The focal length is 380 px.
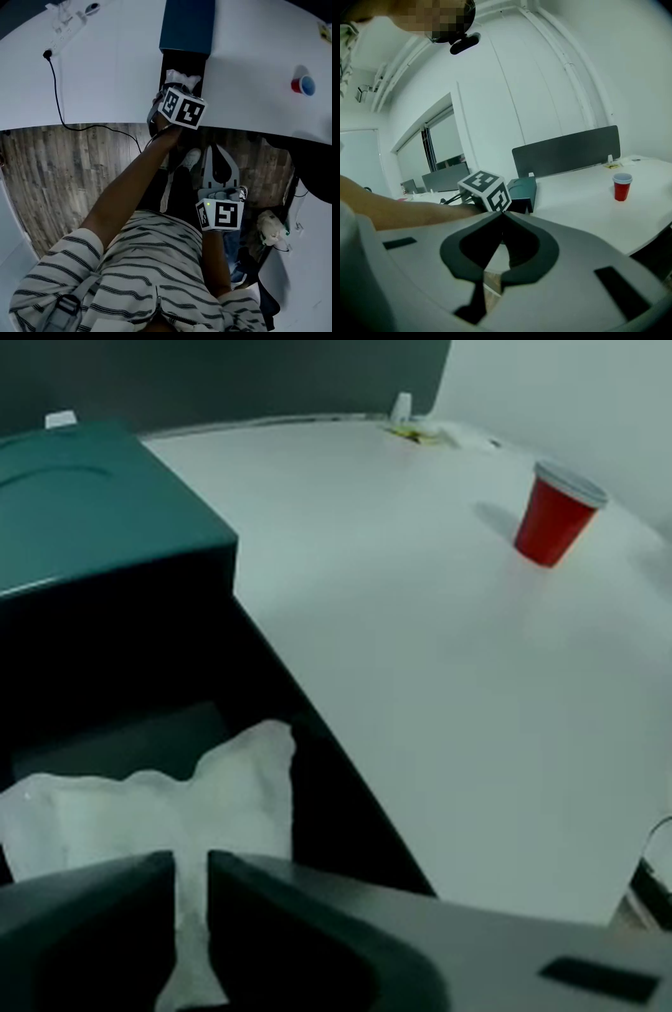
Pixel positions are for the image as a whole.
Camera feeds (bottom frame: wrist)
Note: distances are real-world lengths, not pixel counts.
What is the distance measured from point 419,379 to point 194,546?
74.1cm

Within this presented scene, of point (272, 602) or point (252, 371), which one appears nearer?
point (272, 602)

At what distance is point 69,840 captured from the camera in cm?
10.0

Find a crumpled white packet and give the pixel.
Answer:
(142, 790)

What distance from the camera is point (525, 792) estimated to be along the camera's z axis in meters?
0.200

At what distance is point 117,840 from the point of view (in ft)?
0.346

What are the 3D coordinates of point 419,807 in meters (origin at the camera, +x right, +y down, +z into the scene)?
(0.039, 0.058, 0.176)

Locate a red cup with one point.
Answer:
(554, 513)

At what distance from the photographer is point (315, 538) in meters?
0.301

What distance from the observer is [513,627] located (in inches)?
11.52

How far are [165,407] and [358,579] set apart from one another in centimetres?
34.5

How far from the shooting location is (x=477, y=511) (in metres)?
0.437

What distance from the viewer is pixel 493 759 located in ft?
0.677

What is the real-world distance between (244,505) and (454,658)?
21.3 centimetres

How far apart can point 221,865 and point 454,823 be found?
4.69 inches

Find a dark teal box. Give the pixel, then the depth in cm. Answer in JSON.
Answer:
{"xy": [56, 541], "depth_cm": 12.5}

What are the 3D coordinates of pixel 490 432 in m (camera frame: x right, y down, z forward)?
(0.386, -0.539, 0.827)

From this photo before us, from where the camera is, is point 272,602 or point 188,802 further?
point 272,602

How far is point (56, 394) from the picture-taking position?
0.271 meters

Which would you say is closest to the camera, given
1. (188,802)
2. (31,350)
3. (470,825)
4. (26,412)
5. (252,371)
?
(188,802)
